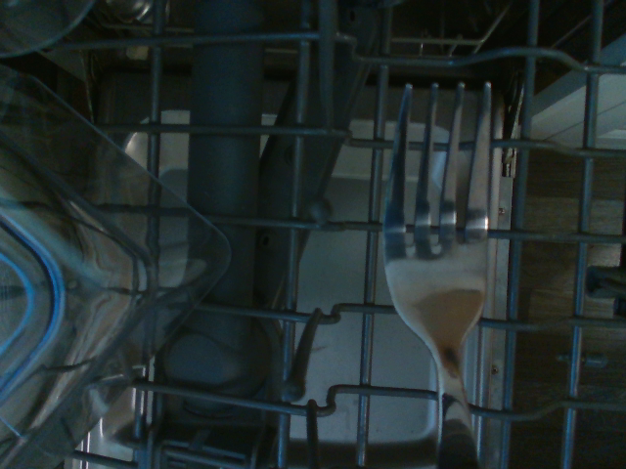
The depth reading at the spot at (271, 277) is 9.8 inches.
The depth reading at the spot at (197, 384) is 8.9 inches.
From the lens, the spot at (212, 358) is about 8.9 inches away.
